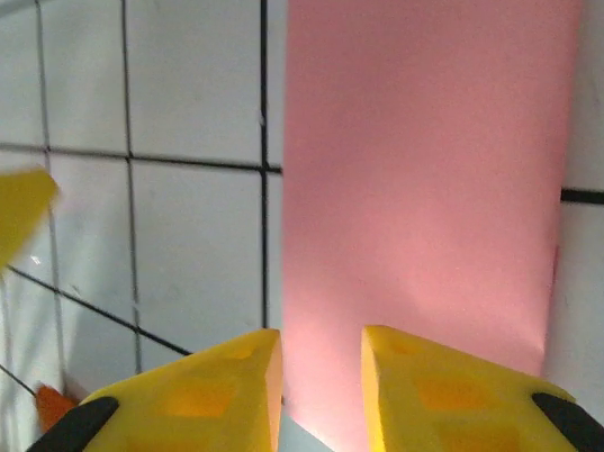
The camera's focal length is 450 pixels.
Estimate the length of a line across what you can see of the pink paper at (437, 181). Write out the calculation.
Actual size ≈ 9.7 cm
Edge pixels: (284, 176), (559, 185)
Size in the image = √((559 - 284)² + (185 - 176)²) = 275 px
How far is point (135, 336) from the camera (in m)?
0.260
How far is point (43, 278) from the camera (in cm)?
32.8
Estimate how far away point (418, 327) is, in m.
0.151
